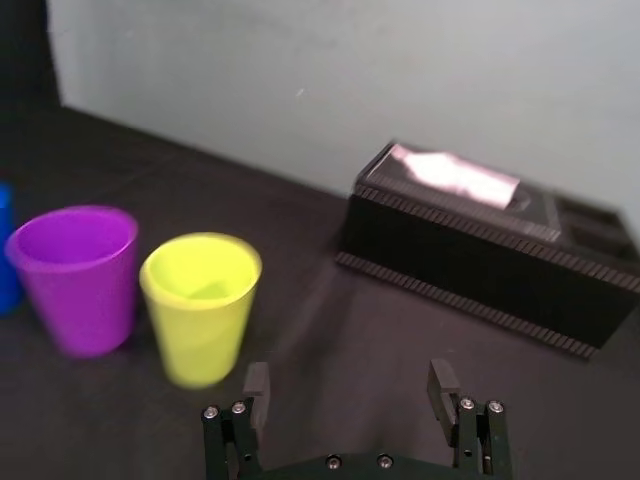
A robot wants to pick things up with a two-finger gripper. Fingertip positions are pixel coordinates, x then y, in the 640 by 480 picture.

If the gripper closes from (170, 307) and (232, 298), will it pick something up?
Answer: No

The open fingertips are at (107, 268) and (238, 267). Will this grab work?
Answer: No

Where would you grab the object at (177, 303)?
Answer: [[128, 307], [271, 302]]

